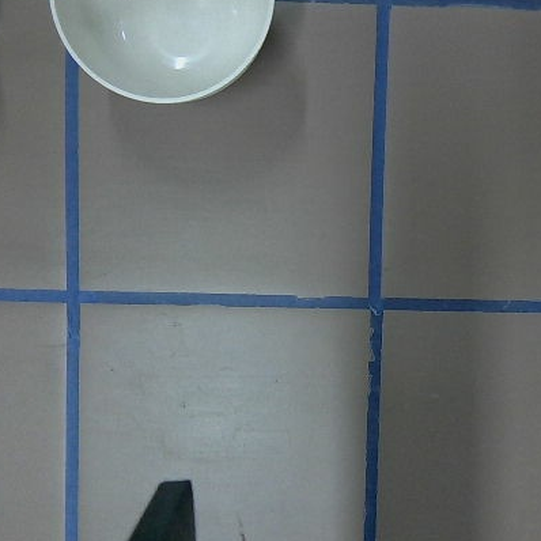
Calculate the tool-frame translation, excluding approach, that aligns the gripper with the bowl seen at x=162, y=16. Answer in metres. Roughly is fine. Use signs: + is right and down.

-0.15, -0.21

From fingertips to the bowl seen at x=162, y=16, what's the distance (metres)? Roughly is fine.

0.43

